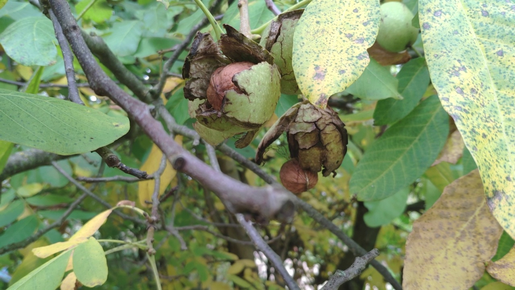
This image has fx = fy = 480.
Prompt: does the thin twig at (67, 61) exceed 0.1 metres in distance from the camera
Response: Yes.

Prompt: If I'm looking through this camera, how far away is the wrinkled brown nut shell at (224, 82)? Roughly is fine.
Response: Around 0.24 metres.

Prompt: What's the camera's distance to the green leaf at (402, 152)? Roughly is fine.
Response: Around 0.35 metres.

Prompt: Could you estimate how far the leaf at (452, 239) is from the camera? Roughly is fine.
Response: Around 0.29 metres.

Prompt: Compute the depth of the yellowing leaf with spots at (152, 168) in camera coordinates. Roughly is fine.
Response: Around 0.42 metres.

